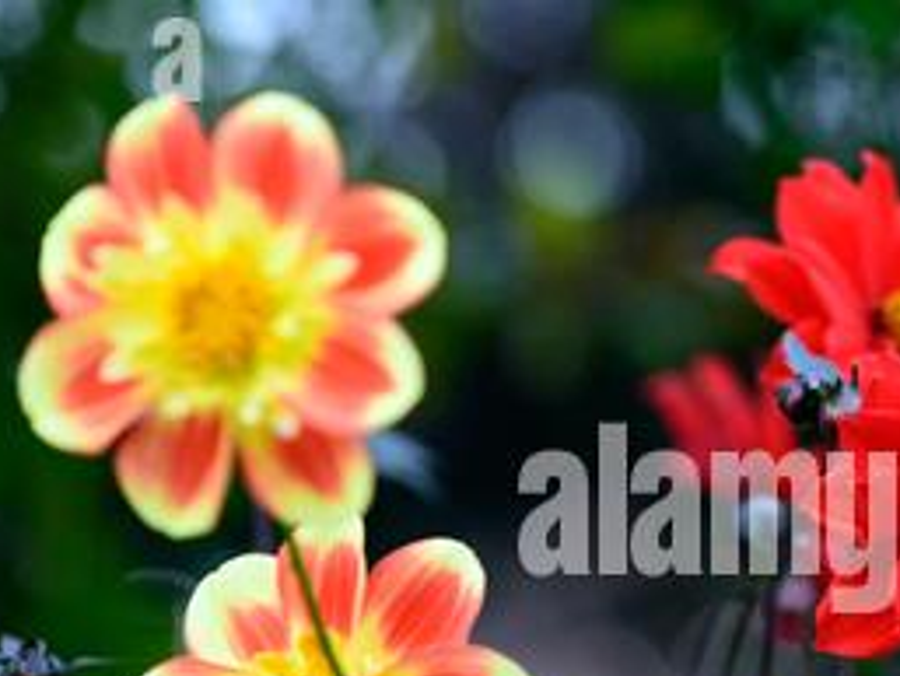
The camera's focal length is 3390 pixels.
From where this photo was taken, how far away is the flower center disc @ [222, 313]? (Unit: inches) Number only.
30.2

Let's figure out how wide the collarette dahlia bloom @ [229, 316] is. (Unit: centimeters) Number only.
8.9

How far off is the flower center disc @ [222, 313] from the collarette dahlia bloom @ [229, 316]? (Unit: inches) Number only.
0.1

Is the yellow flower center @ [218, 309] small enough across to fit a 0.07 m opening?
Yes

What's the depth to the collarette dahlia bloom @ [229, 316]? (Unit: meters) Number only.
0.766

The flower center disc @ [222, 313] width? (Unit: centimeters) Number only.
2.3

